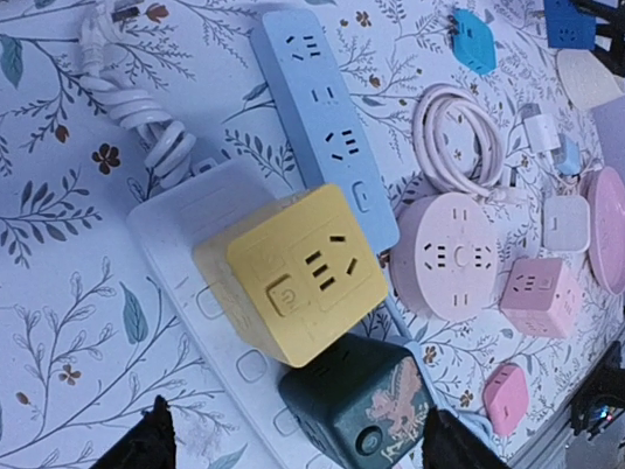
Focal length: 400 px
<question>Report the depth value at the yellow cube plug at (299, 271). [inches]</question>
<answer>approximately 6.2 inches</answer>
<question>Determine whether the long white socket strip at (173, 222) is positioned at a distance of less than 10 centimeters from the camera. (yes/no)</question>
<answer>no</answer>
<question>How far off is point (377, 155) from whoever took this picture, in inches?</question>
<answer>approximately 11.7 inches</answer>
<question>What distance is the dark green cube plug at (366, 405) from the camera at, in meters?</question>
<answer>approximately 0.169 meters</answer>
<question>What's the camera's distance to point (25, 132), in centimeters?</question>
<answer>approximately 17.9 centimeters</answer>
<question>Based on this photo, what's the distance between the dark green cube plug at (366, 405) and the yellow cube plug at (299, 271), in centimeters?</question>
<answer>approximately 7.1 centimeters</answer>
